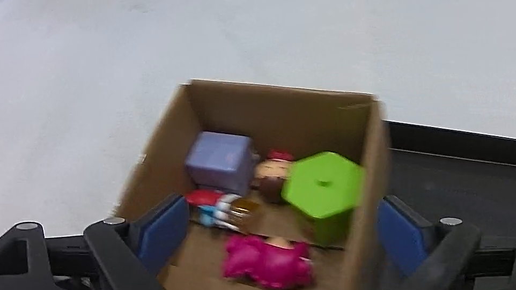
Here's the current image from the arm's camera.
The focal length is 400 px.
1. Before the grasp: does the lilac cube near (221, 158) fit within a 3cm grip aperture? Answer yes or no.
No
2. Distance of the lilac cube near (221, 158) from the lens?
30.1cm
3. From the camera, how far is the black tray near (495, 183)?
30.2cm
